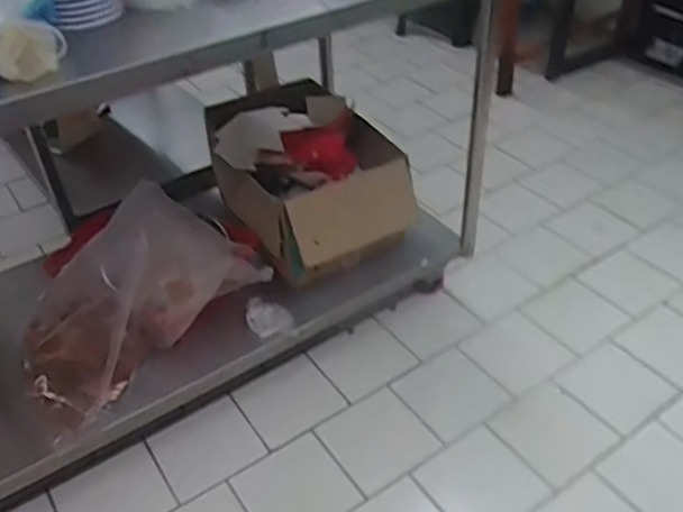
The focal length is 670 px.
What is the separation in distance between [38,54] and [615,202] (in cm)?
152.4

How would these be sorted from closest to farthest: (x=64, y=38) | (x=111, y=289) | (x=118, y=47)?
1. (x=64, y=38)
2. (x=118, y=47)
3. (x=111, y=289)

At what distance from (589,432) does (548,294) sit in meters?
0.378

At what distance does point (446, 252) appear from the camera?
1.520 metres

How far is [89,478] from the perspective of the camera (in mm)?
1278

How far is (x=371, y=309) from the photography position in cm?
152.4

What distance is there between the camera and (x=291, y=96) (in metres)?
1.616

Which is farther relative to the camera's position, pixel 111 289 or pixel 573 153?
pixel 573 153

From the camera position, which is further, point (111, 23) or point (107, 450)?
point (107, 450)

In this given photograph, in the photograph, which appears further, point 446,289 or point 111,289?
point 446,289

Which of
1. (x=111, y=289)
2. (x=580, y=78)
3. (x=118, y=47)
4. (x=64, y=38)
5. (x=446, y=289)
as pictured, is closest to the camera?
(x=64, y=38)

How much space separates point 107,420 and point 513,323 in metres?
0.894

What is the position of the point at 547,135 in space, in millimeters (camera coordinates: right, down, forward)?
(605, -354, 1965)

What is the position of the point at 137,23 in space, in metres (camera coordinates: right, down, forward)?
(-0.305, -0.349, 1.002)

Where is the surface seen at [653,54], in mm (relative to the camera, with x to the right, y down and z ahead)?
(1101, -712, 2365)

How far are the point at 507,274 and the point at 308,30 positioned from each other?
2.846 ft

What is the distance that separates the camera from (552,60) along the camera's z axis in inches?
87.35

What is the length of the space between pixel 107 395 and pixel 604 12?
215.7cm

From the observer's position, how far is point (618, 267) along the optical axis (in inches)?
64.48

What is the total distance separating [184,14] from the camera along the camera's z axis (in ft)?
3.365

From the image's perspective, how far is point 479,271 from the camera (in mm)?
1638

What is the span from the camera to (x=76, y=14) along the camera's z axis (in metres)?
0.910

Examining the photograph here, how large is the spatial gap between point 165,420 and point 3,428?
0.987 ft
